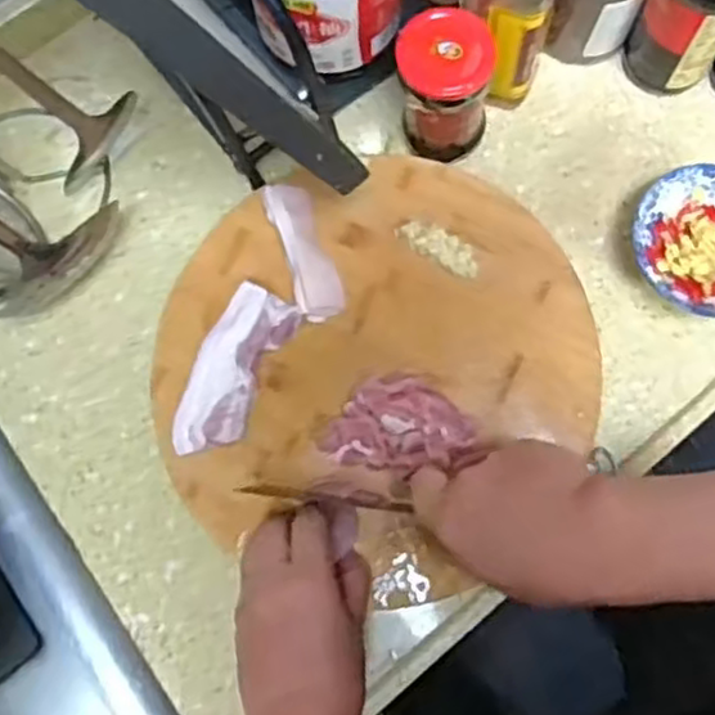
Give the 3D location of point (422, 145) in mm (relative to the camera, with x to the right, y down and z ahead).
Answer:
(52, -167, 651)

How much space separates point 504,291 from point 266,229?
0.19 meters

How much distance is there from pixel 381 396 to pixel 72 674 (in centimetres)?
29.0

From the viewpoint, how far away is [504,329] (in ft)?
2.08

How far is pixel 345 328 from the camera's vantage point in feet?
2.09

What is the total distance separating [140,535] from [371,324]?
222 millimetres

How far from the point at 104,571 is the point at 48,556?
4.8cm

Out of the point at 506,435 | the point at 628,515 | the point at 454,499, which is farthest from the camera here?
the point at 506,435

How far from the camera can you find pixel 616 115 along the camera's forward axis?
665 millimetres

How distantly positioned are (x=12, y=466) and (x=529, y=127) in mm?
473

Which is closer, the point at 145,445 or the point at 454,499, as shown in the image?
the point at 454,499

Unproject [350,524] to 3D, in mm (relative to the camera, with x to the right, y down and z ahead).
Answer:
(-3, 108, 611)

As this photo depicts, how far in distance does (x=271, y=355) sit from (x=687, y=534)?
0.31m

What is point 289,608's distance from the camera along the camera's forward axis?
0.54 metres

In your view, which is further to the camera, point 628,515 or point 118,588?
point 118,588

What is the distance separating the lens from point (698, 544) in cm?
42.7

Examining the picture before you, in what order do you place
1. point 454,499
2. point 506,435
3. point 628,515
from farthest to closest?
point 506,435, point 454,499, point 628,515

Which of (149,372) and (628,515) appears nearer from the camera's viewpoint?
(628,515)

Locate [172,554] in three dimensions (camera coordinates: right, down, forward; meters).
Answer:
(-0.129, 0.134, 0.650)

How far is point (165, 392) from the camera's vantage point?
64.7cm

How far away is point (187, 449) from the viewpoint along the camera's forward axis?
24.06 inches

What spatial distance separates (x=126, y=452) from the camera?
25.99 inches

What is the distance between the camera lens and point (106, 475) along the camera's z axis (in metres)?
0.66
